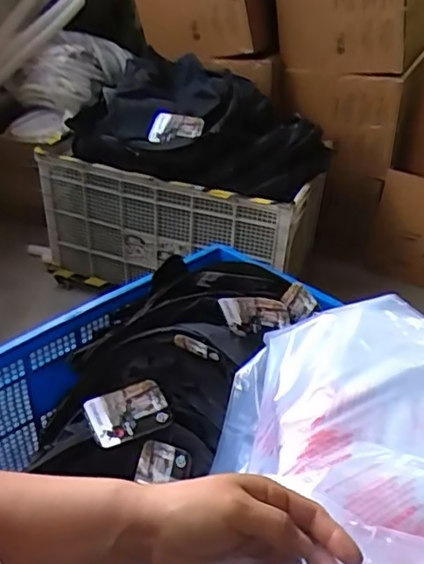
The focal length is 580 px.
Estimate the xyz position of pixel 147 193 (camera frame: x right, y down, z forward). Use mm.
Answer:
(-199, -274, 1840)

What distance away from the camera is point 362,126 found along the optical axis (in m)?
2.09

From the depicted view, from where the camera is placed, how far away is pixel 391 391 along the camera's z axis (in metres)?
0.98

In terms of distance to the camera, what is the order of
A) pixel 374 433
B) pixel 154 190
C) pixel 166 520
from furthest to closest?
1. pixel 154 190
2. pixel 374 433
3. pixel 166 520

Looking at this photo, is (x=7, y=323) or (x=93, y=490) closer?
(x=93, y=490)

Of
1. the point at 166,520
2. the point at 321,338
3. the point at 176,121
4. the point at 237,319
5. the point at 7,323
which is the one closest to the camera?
the point at 166,520

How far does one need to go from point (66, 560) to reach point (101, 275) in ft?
5.91

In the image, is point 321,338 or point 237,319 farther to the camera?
point 237,319

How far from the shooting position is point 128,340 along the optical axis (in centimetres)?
133.8

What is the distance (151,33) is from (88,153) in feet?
1.32

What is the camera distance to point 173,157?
1.73m

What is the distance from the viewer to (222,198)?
185.5 centimetres

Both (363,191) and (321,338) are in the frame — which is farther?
(363,191)

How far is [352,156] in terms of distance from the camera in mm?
2225

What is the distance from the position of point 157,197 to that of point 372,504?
1.27 m

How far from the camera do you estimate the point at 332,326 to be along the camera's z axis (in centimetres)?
113.7

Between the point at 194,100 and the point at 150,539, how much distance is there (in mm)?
1485

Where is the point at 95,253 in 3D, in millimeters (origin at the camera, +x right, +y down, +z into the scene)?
(-404, -100, 2064)

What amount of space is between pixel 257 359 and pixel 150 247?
849 millimetres

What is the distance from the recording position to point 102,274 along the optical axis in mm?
2143

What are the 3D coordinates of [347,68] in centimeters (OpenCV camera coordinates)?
(41.2, -64.9, 178.2)

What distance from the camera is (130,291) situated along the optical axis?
138.6cm

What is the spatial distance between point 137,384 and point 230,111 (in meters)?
0.86
